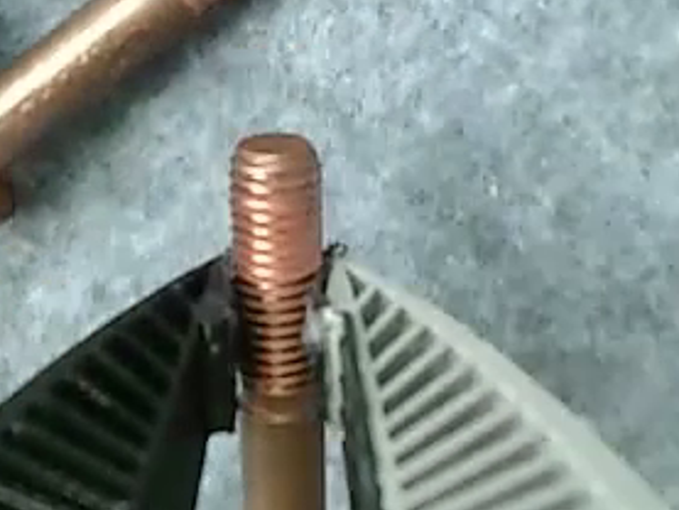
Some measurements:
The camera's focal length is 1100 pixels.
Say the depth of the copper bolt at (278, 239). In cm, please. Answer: It's roughly 11.2 cm from the lens.
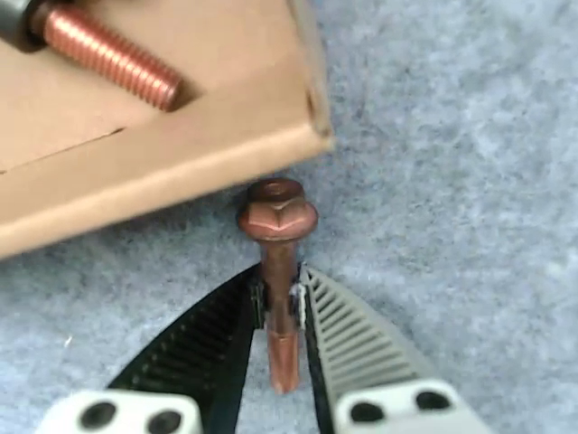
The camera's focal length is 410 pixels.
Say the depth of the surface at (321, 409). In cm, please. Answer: It's roughly 8.4 cm from the lens.
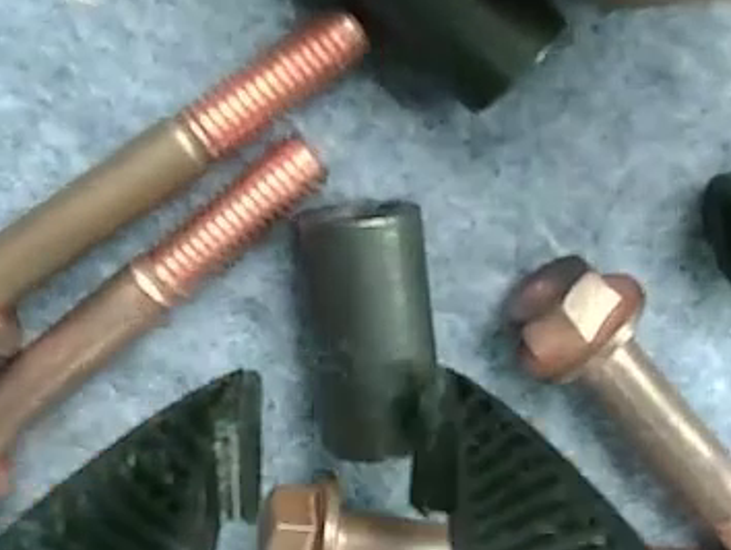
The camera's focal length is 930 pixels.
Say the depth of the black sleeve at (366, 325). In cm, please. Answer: It's roughly 12.5 cm from the lens.
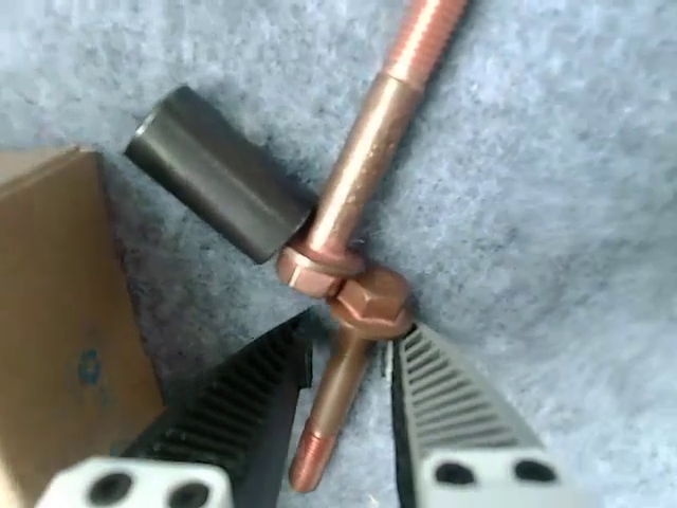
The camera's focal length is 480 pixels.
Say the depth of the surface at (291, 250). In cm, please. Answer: It's roughly 9.8 cm from the lens.
